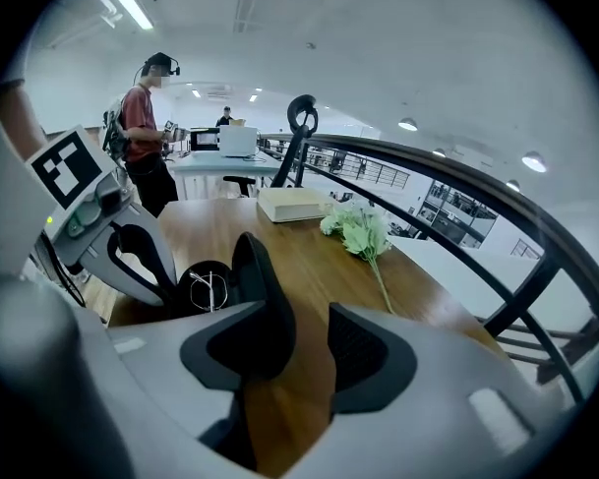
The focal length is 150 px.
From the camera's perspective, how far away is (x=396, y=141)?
13.129ft

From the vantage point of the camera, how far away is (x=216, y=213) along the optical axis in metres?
0.360

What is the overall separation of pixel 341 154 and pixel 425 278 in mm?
5028

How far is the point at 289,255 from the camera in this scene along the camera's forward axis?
28.2 centimetres

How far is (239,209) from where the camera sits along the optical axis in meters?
0.400

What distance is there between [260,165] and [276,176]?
0.474 meters

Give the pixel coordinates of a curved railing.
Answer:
(450, 181)

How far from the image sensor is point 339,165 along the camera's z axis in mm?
4389

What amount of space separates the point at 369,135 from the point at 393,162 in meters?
5.541

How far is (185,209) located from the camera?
353 mm

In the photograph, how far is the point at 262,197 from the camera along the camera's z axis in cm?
41.6

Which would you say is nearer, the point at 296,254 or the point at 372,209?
the point at 296,254

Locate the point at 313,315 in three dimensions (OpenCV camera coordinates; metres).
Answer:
(0.018, 0.102, 0.189)

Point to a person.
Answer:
(147, 130)

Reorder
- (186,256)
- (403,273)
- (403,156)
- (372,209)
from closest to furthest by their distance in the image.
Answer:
(186,256), (403,273), (372,209), (403,156)

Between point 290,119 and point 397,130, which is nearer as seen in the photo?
point 290,119

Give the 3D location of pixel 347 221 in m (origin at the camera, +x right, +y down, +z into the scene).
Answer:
(0.110, -0.040, 0.329)

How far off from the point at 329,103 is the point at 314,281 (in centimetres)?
497.0

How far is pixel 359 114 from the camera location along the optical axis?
11.165ft
